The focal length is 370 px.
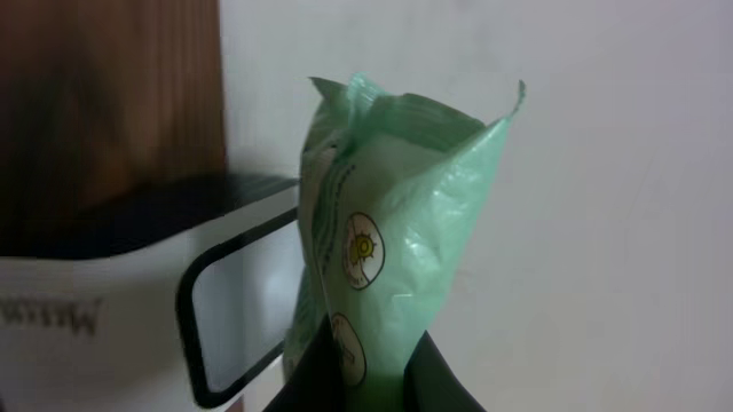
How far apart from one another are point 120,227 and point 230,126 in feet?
0.40

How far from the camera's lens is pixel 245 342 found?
0.526ft

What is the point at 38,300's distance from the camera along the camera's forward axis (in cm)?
10.9

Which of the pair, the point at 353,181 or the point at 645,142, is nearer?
the point at 353,181

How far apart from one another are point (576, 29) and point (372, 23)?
4.16 inches

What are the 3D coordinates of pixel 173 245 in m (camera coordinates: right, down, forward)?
(-0.061, 0.013, 0.120)

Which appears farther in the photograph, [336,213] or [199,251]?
[199,251]

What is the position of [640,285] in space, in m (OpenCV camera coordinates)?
(0.165, 0.048, 0.219)

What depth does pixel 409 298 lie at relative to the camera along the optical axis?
2.79 inches

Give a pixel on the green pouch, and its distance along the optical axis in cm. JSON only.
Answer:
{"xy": [394, 206], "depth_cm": 6.8}

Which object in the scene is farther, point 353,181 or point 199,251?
point 199,251

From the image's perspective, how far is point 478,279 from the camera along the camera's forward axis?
24.1 centimetres

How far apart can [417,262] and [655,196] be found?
7.91 inches

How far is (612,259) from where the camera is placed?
21.8cm

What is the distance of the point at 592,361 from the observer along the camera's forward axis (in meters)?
0.24

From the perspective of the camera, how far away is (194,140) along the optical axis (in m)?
0.22

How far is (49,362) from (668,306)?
300mm

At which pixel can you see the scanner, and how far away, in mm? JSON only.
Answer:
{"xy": [93, 332], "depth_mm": 114}

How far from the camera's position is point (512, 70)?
0.20 metres
